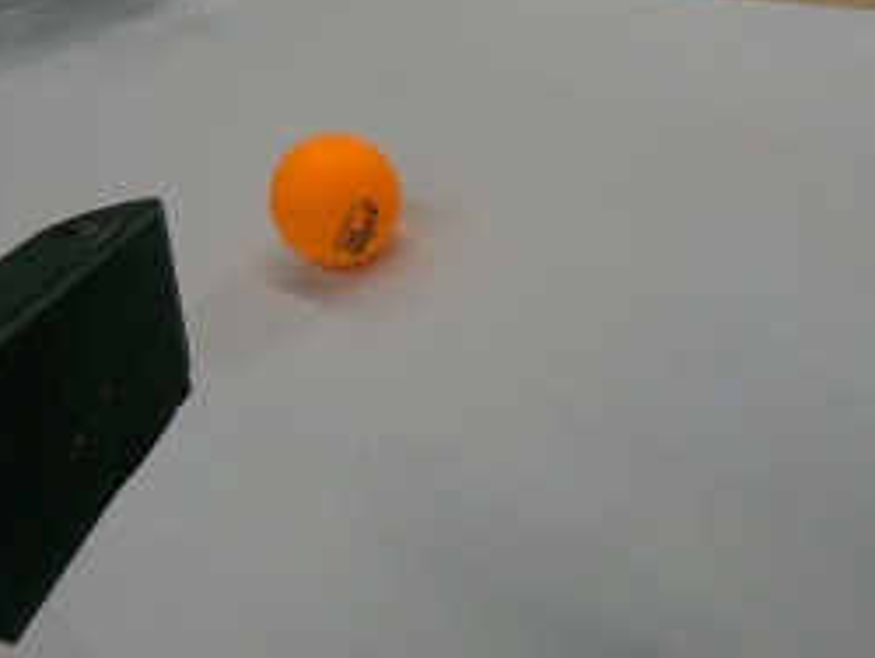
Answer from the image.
Prompt: What's the depth to the ball @ (337, 197)? Roughly is fine. Don't use digits.
Response: nine inches

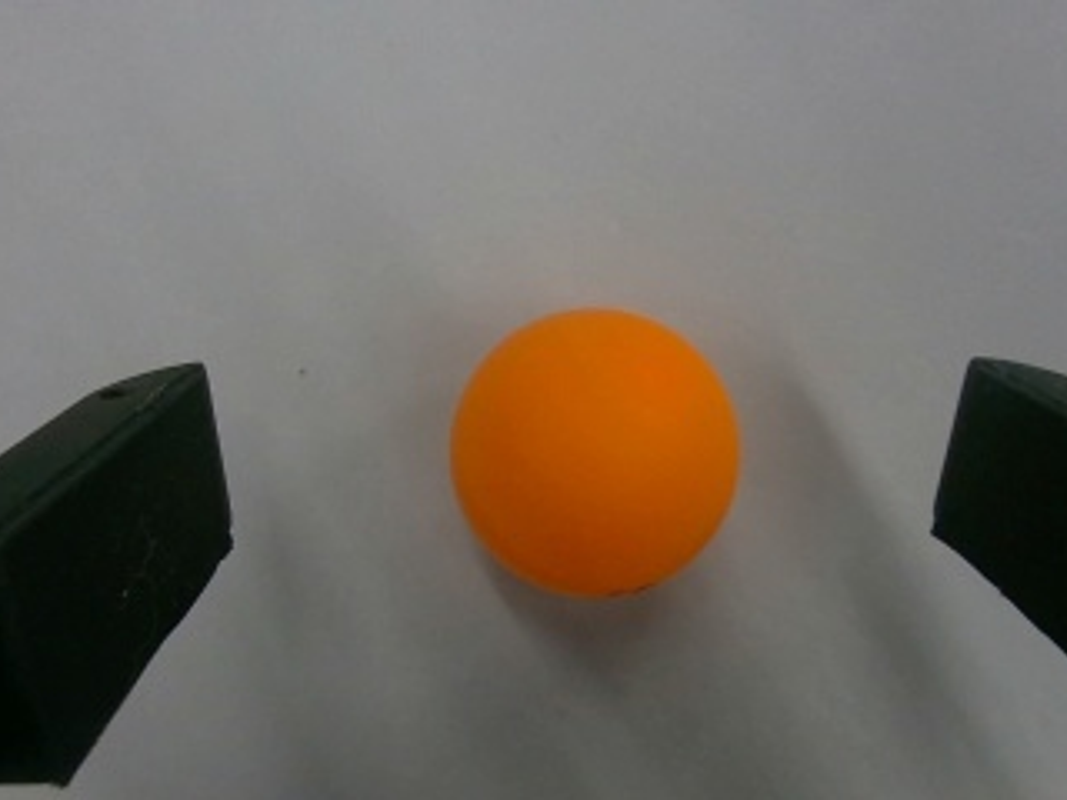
Prompt: What's the depth to the orange ball @ (595, 451)? Roughly is fine. Don't use digits.
Response: three inches

